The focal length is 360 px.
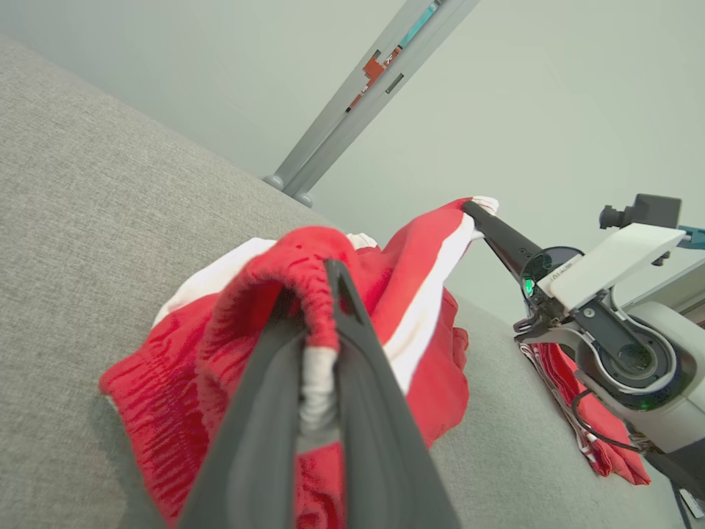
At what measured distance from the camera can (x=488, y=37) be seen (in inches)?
21.34

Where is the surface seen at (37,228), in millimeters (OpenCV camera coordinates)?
(-139, -16, 139)

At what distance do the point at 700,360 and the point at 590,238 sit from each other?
30.69 inches

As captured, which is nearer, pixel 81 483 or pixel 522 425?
pixel 81 483

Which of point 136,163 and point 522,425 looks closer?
point 136,163

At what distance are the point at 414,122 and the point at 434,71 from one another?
0.269 ft

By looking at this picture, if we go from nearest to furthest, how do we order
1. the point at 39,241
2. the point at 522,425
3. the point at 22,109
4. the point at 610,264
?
the point at 39,241
the point at 22,109
the point at 610,264
the point at 522,425

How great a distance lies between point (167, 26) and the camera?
44.7cm

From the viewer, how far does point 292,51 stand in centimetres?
50.3

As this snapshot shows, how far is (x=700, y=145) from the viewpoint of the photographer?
2.463ft

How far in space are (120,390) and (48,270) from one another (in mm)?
63

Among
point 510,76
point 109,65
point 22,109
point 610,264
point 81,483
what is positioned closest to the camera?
point 81,483

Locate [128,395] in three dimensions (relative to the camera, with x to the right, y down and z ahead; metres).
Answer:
(-0.078, 0.046, 0.116)

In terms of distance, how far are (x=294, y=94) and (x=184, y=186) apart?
38.1cm

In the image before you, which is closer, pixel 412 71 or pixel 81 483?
pixel 81 483

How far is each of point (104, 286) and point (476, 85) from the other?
618 mm

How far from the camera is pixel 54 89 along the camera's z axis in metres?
0.205

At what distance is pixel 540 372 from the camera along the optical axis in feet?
1.675

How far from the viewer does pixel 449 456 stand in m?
0.246

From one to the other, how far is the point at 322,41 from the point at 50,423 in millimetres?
549

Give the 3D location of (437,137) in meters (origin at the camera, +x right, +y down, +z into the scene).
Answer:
(0.148, -0.223, 0.641)

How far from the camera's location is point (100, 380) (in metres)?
0.118

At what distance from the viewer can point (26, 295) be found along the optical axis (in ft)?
0.398
